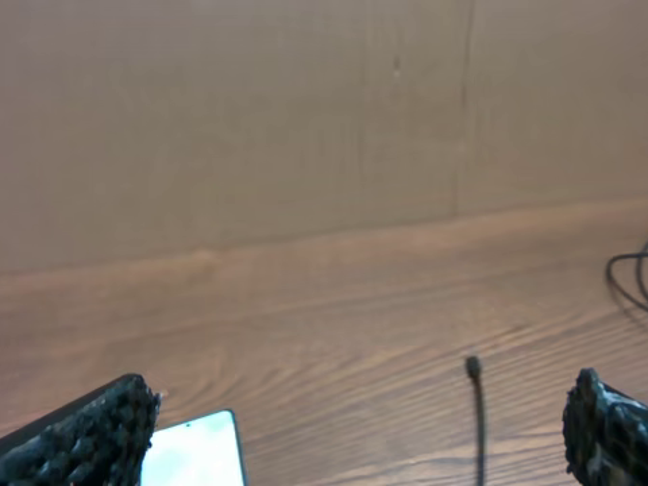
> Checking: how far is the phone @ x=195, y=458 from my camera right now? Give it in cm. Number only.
34.0
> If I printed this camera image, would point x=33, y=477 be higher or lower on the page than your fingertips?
lower
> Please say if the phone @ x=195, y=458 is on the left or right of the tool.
left
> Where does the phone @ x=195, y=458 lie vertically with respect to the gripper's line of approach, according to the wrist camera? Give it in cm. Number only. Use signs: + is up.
-22.8
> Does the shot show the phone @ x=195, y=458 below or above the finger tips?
below
